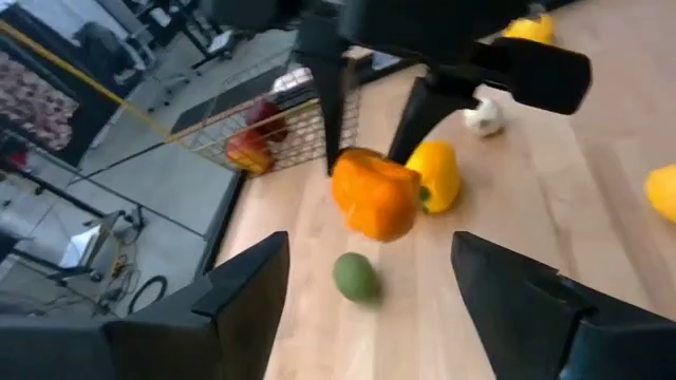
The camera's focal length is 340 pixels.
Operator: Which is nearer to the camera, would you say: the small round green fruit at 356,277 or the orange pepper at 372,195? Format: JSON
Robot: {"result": "orange pepper"}
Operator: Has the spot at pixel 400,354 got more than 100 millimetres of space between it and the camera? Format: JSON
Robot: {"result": true}
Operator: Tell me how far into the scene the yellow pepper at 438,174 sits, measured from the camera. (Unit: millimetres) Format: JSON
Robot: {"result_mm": 369}
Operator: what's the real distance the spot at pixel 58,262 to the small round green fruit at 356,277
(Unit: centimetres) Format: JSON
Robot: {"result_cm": 326.8}
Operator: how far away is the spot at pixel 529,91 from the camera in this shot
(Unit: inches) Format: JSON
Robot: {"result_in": 6.1}
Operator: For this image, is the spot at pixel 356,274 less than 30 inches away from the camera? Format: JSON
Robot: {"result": true}
